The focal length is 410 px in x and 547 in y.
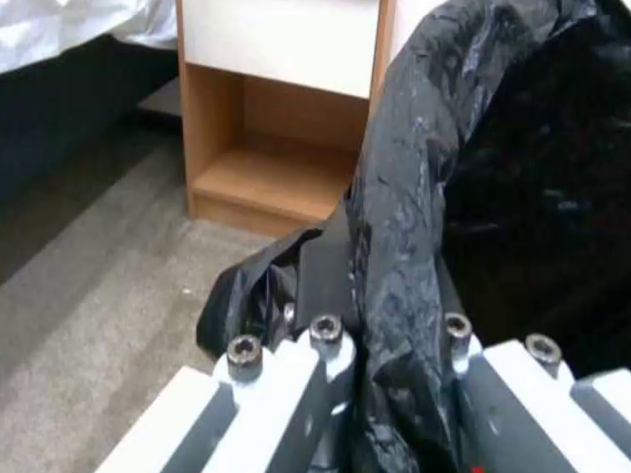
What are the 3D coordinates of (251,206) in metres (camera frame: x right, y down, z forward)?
(-0.141, -0.050, 0.902)

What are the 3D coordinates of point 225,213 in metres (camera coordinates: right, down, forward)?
(-0.204, -0.039, 0.932)

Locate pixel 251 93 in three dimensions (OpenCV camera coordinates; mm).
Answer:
(-175, -292, 1117)

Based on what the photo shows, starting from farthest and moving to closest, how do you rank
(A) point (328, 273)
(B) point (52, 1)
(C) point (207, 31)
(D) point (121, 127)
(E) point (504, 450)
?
(D) point (121, 127) → (C) point (207, 31) → (B) point (52, 1) → (A) point (328, 273) → (E) point (504, 450)

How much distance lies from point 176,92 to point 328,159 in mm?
511

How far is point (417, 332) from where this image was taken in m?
0.09

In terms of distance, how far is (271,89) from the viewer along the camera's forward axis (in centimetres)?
109.9

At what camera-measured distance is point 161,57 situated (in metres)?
0.93

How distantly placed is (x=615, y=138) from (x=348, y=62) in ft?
1.99

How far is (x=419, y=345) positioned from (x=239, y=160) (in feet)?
3.17

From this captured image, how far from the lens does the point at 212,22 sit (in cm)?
76.9

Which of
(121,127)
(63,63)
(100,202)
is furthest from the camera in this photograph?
(121,127)

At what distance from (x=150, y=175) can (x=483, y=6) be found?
1041 millimetres

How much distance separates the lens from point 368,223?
10.7cm

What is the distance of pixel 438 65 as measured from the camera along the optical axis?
130mm

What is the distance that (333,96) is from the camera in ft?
3.49

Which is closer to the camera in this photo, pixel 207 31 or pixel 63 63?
pixel 63 63

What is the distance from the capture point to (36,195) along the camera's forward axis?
0.94 metres

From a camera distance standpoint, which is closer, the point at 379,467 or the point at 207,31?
the point at 379,467

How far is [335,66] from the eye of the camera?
29.59 inches

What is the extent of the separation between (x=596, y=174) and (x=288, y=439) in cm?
18.0

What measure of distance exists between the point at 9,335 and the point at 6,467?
0.667ft
